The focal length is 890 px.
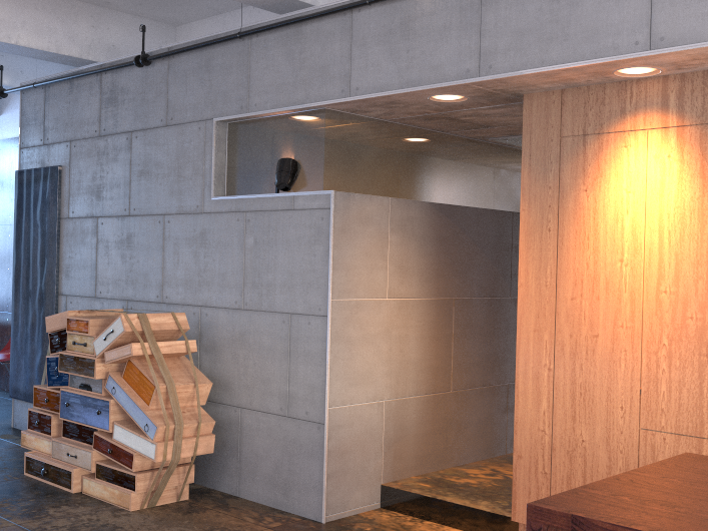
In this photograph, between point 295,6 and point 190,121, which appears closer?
point 295,6

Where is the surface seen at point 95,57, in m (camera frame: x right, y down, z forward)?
(-2.35, -1.89, 8.12)

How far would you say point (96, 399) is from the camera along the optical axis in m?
6.24

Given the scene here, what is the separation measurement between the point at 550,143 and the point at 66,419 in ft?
13.0

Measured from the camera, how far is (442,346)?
656 cm

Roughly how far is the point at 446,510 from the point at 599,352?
1.56m

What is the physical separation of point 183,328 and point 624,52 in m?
3.51

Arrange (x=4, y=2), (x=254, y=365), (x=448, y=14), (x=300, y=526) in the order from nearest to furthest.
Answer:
(x=448, y=14)
(x=300, y=526)
(x=254, y=365)
(x=4, y=2)

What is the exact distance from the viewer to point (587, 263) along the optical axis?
498cm

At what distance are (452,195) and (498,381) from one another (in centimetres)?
153

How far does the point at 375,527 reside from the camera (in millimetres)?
5632

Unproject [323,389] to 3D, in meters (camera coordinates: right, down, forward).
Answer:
(-0.19, 0.80, 5.73)

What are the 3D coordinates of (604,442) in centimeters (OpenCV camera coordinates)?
(139, 98, 488)

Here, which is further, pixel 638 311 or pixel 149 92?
pixel 149 92

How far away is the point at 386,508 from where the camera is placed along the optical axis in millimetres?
6061

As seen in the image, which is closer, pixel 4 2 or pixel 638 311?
pixel 638 311

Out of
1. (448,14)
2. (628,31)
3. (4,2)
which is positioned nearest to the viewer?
(628,31)

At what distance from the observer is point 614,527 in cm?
244

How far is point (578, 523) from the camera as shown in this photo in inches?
99.0

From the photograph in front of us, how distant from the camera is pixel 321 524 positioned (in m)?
5.67

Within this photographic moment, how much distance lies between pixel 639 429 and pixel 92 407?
3712 mm

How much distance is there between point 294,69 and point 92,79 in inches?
104

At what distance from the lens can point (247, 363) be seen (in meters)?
6.26
